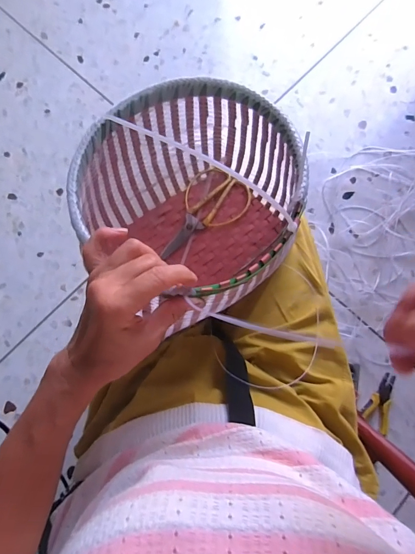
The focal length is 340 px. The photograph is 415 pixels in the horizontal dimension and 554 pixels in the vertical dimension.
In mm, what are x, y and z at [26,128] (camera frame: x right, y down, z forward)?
(-522, -429, 994)

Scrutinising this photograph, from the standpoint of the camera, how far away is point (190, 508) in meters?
0.23

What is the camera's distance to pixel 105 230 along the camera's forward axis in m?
0.29

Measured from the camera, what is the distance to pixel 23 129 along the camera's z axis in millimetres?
996

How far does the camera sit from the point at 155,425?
36.5cm

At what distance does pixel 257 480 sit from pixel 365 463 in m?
0.24

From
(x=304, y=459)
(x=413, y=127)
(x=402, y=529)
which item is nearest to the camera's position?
(x=402, y=529)

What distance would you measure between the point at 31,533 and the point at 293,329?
0.34 meters

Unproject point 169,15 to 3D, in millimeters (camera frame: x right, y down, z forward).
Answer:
(-119, -818, 1079)

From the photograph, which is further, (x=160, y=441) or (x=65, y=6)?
(x=65, y=6)

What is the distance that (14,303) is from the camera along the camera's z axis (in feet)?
2.87

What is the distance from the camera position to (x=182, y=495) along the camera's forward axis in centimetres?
23.4

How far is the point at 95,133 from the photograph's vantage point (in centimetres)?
34.9

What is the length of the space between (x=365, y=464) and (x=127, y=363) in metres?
0.34

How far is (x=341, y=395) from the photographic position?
0.43 meters

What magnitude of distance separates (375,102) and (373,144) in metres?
0.15

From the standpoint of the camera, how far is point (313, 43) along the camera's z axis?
1.06 m

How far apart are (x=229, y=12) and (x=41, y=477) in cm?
129.1

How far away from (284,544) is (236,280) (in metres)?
0.19

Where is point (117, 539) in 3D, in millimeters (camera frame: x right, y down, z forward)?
(-56, 165, 214)

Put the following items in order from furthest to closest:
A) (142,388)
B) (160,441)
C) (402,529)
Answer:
1. (142,388)
2. (160,441)
3. (402,529)

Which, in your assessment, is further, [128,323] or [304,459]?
[304,459]

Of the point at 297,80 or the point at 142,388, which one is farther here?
the point at 297,80
